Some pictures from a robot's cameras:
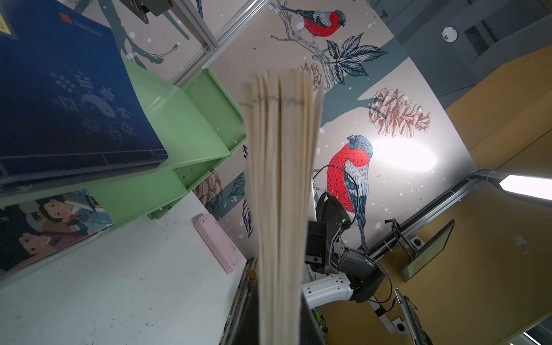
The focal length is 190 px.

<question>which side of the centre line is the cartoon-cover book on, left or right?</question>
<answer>left</answer>
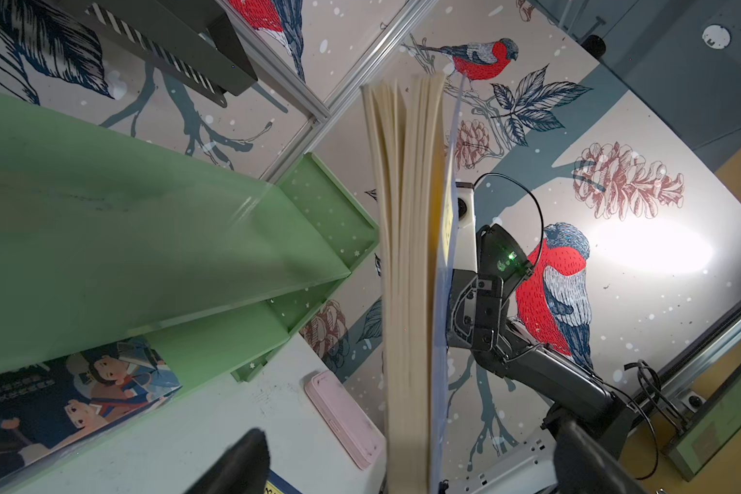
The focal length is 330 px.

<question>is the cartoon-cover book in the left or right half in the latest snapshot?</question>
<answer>left</answer>
